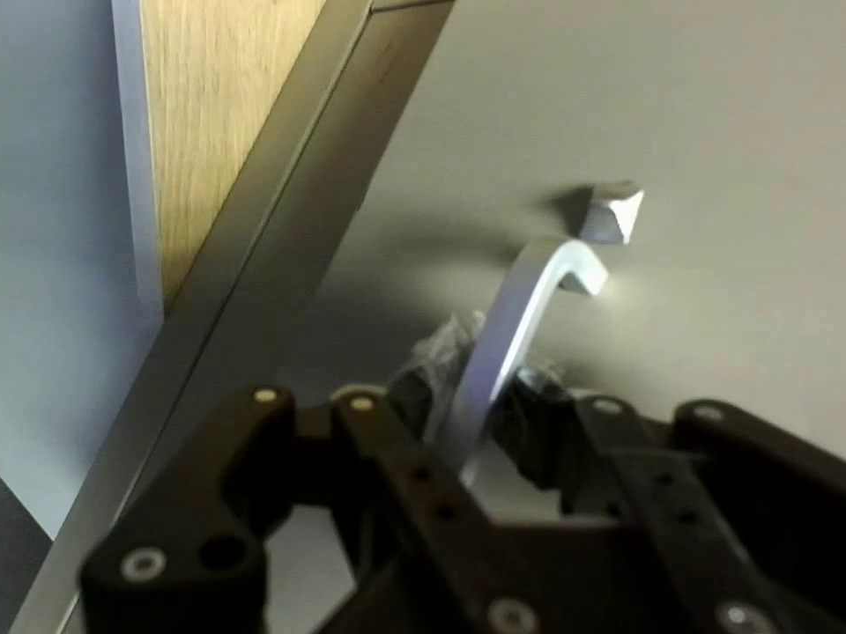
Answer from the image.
how far is it the bottom drawer at (703, 221) to the small metal knob at (612, 214)
[A] 9 centimetres [B] 4 centimetres [C] 5 centimetres [D] 2 centimetres
Answer: D
Where along the depth axis is the metal handle, counting from the camera?
[A] 15 centimetres [B] 8 centimetres
Answer: A
Along whichever side is longest, how long is the small metal knob? (Unit: centimetres) Roughly is fine.
Answer: 2 centimetres
